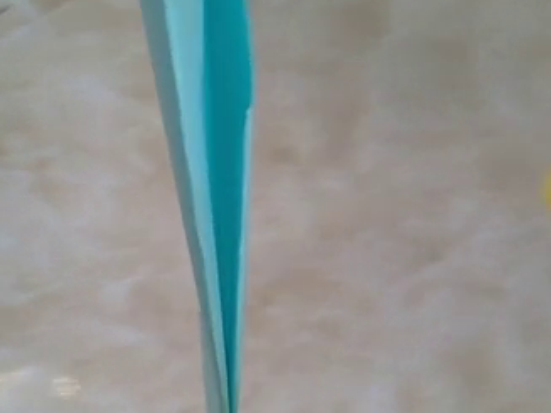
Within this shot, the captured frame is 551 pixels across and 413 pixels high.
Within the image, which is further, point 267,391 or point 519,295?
point 519,295

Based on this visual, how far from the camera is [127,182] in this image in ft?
1.007

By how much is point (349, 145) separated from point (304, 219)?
6.0 cm

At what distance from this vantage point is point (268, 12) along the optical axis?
38.1cm

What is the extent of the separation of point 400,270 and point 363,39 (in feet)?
0.474

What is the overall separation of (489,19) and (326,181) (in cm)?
21.5

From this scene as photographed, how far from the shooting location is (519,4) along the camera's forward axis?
0.525m

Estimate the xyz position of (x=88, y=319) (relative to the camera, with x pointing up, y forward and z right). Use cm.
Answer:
(-4.9, 28.1, -8.1)

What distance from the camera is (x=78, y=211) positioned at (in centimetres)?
29.1

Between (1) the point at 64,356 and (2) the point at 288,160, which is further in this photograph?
(2) the point at 288,160

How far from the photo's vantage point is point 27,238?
0.901 feet

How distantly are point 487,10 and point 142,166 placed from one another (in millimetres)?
312

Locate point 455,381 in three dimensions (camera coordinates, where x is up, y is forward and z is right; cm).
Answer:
(-10.2, 39.2, 10.5)

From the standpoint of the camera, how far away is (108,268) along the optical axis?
292mm

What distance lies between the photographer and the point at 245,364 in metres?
0.319

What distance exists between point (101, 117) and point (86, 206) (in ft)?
0.146

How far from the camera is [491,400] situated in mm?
403

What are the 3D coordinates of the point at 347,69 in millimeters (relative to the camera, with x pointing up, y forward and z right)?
(82, 405, 43)

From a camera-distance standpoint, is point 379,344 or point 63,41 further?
point 379,344

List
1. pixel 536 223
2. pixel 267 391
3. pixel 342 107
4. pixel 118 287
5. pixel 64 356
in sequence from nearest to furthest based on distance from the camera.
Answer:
pixel 64 356, pixel 118 287, pixel 267 391, pixel 342 107, pixel 536 223

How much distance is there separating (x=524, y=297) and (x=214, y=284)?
0.407 meters

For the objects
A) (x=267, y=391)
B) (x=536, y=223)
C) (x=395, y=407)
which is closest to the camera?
(x=267, y=391)

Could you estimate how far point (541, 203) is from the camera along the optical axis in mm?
479
